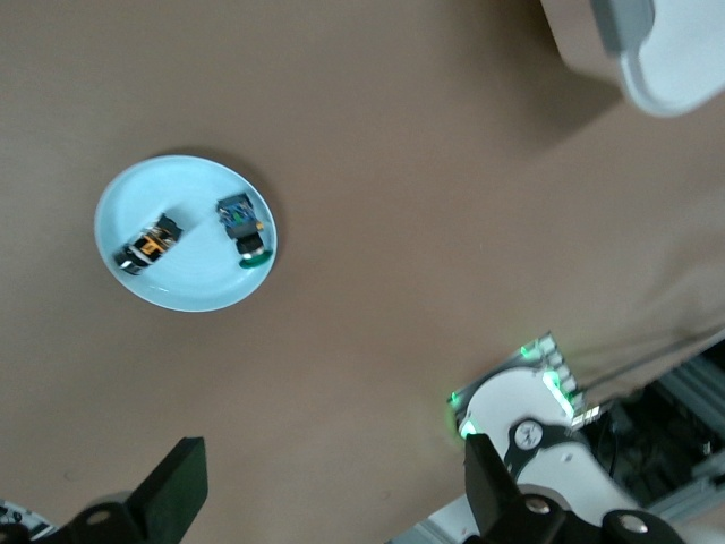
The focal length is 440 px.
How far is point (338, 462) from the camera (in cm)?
73.2
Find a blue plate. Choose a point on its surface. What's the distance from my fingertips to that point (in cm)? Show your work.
Where the fingertips would meet: pixel (338, 443), depth ~ 16.4 cm
Blue plate: pixel (197, 277), depth ~ 52.3 cm
Ahead = object depth - fingertip depth = 52.3 - 16.4 = 35.9 cm
Right of the fingertips ~ -19.1 cm
Down from the fingertips ~ -6.2 cm
Distance = sqrt(ahead**2 + right**2 + down**2) = sqrt(35.9**2 + (-19.1)**2 + (-6.2)**2) = 41.1 cm
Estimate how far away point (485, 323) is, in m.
0.653
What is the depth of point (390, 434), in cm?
72.5
